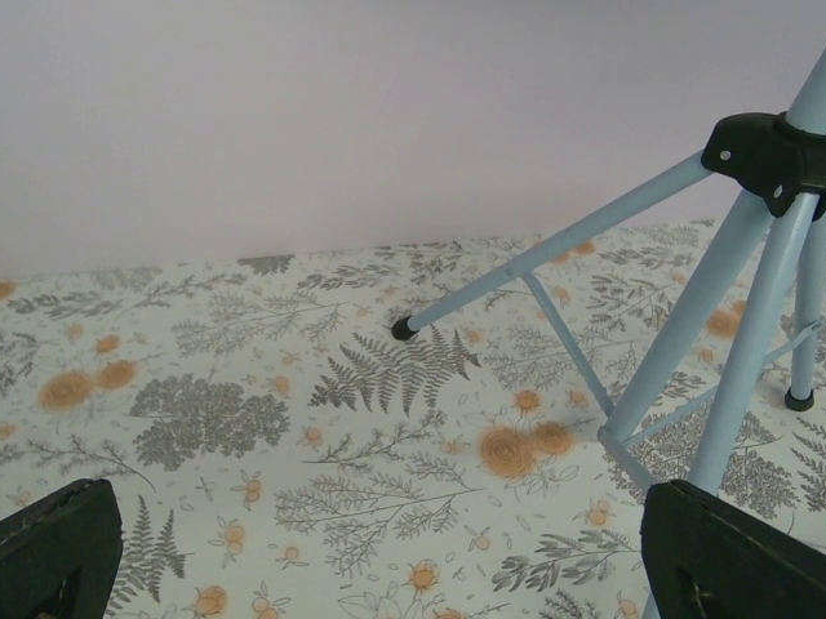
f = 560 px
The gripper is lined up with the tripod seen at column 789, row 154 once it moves 17 centimetres right and 3 centimetres up.
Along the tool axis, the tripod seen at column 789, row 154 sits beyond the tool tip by 17 centimetres.
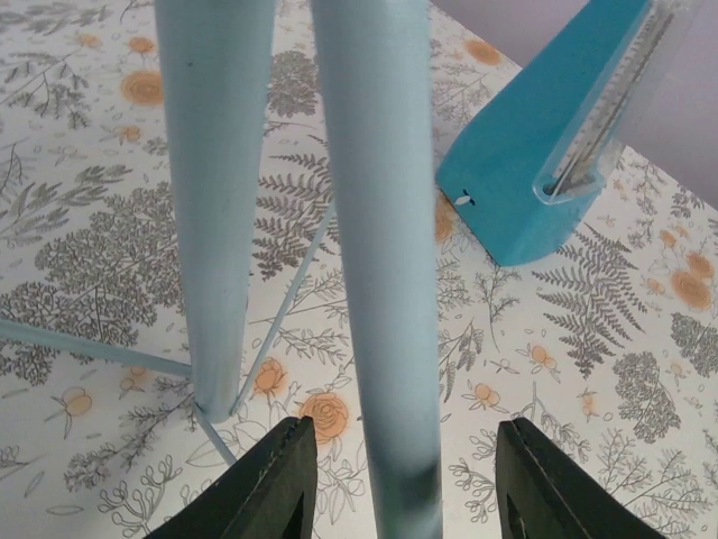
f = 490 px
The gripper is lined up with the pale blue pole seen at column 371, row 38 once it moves 0 centimetres left and 7 centimetres up.
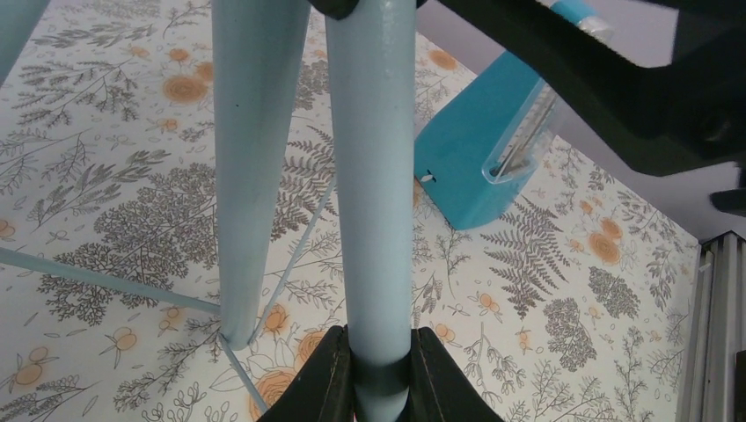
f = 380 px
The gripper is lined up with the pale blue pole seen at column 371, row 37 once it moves 0 centimetres left and 7 centimetres up.
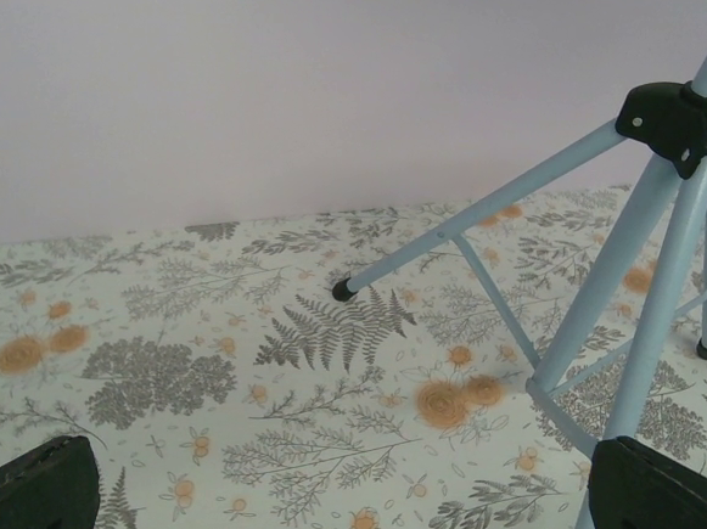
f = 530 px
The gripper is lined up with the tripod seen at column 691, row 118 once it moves 16 centimetres right and 4 centimetres up.
